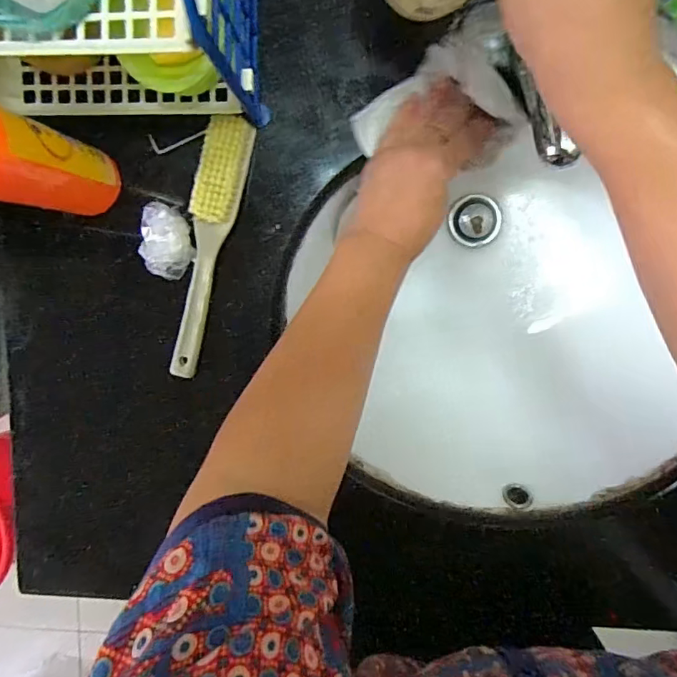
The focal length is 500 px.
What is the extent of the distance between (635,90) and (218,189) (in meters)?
0.30

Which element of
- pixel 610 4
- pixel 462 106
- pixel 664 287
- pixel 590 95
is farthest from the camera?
pixel 462 106

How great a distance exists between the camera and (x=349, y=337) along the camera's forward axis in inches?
14.46

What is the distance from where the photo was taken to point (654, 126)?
0.23m

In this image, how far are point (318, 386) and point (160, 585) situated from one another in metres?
0.16

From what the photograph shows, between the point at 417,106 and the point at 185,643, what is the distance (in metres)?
0.39

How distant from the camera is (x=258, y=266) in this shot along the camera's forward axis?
1.477 ft

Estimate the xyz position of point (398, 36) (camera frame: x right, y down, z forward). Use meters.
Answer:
(0.050, -0.251, 0.413)

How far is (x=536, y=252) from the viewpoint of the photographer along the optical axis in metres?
0.59

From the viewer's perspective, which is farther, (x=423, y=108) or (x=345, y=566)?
(x=423, y=108)

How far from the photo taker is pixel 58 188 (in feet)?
1.20

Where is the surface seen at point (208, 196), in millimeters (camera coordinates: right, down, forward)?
(-108, -117, 409)

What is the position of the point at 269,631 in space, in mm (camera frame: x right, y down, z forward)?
(-29, 121, 212)

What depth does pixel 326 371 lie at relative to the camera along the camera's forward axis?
0.36 m

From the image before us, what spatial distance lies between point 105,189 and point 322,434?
0.893 feet

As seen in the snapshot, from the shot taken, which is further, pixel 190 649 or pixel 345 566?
pixel 345 566

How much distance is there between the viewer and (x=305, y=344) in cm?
35.4

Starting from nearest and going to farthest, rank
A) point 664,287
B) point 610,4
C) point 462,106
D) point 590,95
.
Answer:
point 610,4 → point 590,95 → point 664,287 → point 462,106

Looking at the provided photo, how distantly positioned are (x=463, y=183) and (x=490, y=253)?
0.291ft

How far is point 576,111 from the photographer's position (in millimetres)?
238

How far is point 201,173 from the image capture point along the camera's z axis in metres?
0.41

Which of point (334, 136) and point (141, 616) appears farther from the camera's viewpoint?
point (334, 136)

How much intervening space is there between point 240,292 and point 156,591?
0.913ft
